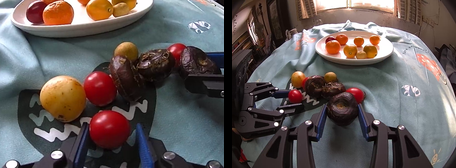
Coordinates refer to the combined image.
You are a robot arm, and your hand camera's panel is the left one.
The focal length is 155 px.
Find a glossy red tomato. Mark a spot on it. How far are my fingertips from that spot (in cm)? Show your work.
Where the fingertips would meet: pixel (112, 126), depth ~ 13.1 cm
Glossy red tomato: pixel (110, 129), depth ~ 10.3 cm
Forward = object depth - fingertip depth = 10.3 - 13.1 = -2.8 cm
Right of the fingertips ~ -0.1 cm
Down from the fingertips ~ -0.6 cm
Total distance = sqrt(forward**2 + right**2 + down**2) = sqrt((-2.8)**2 + (-0.1)**2 + (-0.6)**2) = 2.9 cm
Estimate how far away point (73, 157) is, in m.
0.076
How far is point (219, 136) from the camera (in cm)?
11.9
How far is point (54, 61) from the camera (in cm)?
16.2
